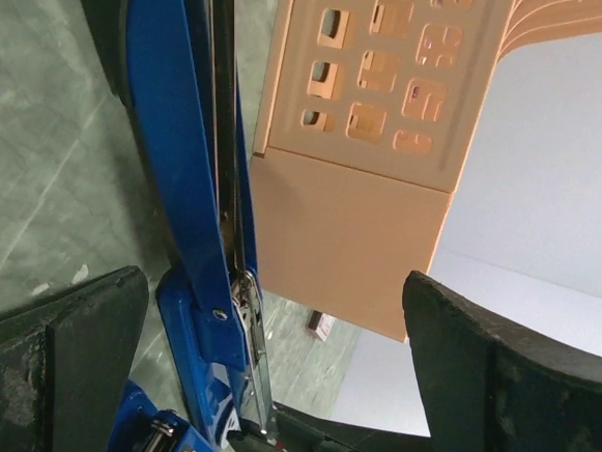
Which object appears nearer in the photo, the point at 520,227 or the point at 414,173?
the point at 414,173

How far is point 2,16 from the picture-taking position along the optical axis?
84mm

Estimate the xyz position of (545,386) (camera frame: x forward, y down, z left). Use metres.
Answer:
(0.067, 0.024, -0.036)

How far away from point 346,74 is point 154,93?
9.5cm

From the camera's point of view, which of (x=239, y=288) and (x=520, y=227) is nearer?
(x=239, y=288)

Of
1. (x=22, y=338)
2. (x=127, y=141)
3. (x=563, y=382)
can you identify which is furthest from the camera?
(x=127, y=141)

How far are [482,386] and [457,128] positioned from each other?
112 millimetres

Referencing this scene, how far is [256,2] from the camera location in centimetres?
16.9

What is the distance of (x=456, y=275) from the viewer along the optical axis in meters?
0.99

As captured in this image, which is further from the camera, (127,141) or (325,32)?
(325,32)

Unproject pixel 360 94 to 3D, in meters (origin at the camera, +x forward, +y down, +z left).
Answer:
(0.183, -0.053, -0.024)

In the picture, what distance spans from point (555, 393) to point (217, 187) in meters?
0.10

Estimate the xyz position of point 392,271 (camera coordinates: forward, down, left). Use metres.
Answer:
(0.191, 0.019, -0.039)

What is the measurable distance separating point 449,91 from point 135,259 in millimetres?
130

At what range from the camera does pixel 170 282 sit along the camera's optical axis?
0.535 ft

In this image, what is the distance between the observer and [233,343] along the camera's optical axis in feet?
0.57

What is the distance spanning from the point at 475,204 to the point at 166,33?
2.688 ft

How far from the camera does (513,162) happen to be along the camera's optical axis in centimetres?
71.2

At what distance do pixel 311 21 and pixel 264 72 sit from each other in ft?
0.09

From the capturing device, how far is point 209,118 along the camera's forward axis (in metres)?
0.12

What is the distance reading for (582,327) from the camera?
0.91 metres

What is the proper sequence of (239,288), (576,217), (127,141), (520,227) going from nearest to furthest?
1. (127,141)
2. (239,288)
3. (576,217)
4. (520,227)

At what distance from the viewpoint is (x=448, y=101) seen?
0.563ft
